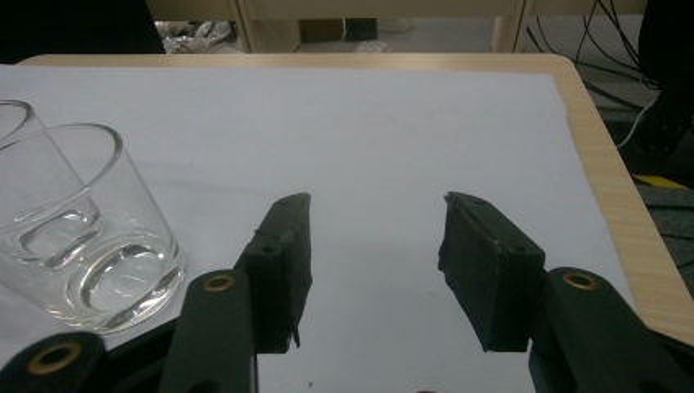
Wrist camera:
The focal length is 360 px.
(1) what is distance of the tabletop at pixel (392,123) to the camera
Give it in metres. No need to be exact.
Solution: ~0.30 m.
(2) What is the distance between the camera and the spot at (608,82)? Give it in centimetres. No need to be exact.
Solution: ~159 cm.
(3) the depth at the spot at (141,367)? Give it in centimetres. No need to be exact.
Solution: ~6 cm.
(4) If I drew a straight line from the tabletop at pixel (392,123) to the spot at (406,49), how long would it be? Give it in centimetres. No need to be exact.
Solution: ~196 cm.
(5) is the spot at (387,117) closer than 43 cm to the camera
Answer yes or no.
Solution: Yes.
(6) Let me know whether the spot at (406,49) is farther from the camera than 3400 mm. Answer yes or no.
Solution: No.
